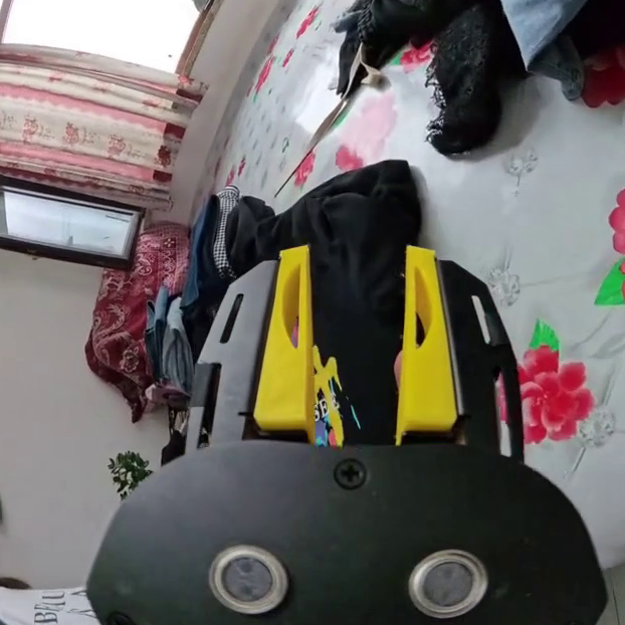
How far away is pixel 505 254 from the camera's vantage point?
24.8 cm

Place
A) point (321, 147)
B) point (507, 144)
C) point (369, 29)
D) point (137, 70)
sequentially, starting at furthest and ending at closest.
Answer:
point (137, 70) → point (321, 147) → point (369, 29) → point (507, 144)

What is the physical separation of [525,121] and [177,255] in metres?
2.508

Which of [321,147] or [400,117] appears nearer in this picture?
[400,117]

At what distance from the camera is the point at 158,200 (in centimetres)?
206.2

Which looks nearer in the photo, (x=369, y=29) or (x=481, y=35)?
(x=481, y=35)

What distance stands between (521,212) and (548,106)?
0.438ft

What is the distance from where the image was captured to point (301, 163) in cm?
65.6

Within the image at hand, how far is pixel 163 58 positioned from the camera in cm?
137.6

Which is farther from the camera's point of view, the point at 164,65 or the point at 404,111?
the point at 164,65

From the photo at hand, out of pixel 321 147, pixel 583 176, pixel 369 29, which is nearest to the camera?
pixel 583 176

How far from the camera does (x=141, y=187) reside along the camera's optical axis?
191.3 cm

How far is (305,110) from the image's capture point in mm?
677

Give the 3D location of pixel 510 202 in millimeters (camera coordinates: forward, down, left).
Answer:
(239, -110, -215)

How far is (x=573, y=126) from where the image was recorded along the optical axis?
16.3cm

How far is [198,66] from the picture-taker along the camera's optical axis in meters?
1.337

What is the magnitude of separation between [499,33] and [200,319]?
1203mm

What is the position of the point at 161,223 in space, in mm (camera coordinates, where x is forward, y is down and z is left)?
(2368, -775, 1449)

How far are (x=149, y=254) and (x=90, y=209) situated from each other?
839 millimetres

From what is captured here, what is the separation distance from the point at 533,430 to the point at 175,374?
1.321m

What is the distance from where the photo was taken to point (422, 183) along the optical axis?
1.124ft

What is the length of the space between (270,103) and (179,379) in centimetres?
129.0

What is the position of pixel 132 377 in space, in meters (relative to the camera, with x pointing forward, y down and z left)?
(1.865, 0.527, 1.327)
